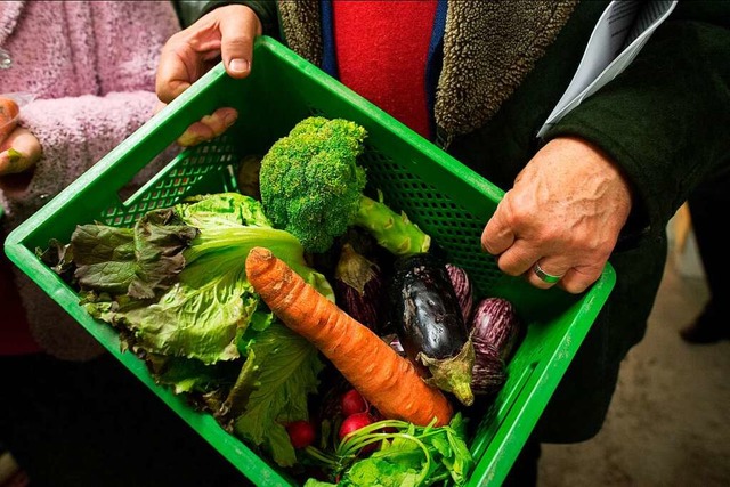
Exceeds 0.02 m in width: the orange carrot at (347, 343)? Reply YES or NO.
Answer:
YES.
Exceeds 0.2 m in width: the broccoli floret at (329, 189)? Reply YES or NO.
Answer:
NO.
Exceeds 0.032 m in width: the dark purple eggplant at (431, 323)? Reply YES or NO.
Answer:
YES.
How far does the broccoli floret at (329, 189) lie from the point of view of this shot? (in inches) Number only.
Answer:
33
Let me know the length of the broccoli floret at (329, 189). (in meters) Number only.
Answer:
0.17
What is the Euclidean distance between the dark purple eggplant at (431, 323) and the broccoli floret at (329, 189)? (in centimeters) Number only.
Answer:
15
